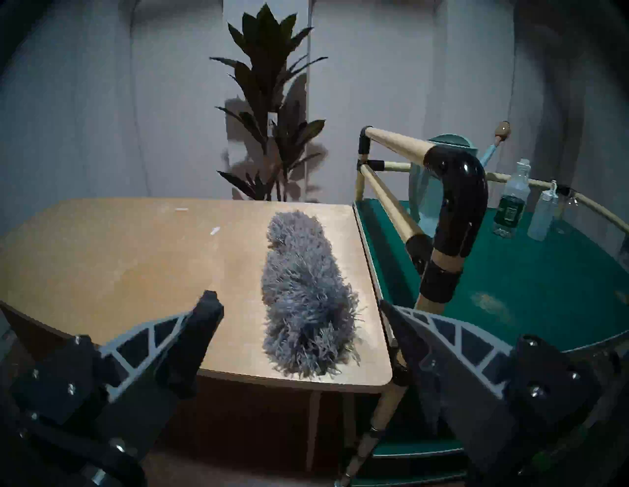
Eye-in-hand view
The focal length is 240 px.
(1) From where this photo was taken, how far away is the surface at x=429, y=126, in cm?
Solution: 144.5
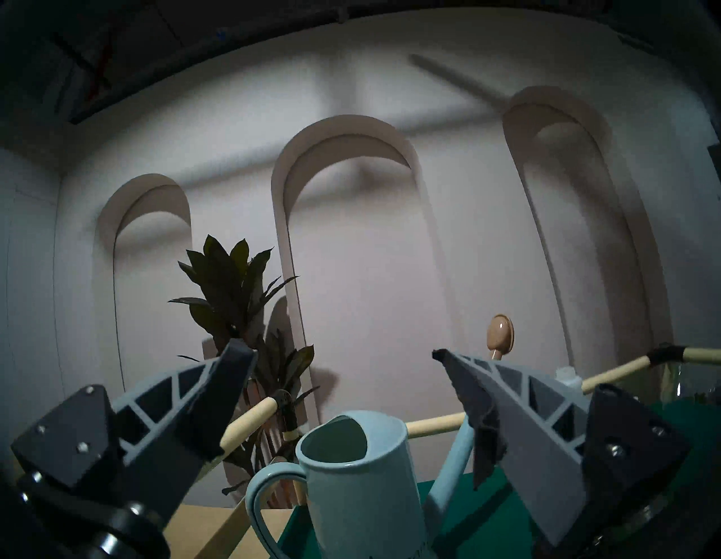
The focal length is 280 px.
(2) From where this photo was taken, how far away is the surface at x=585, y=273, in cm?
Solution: 141.7
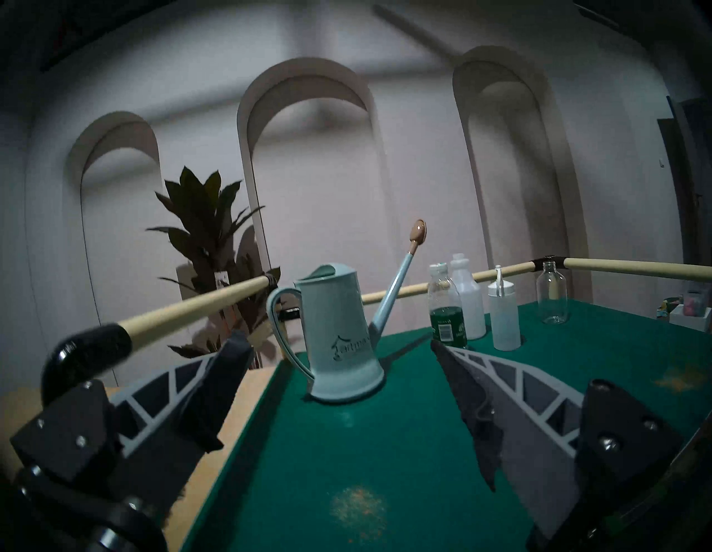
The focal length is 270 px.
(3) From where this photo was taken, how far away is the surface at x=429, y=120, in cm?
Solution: 150.0
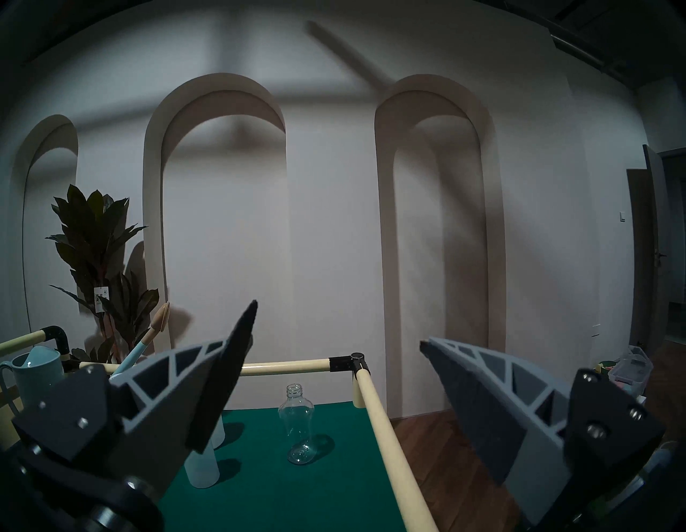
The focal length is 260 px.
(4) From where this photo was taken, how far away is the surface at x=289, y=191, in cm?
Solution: 138.0
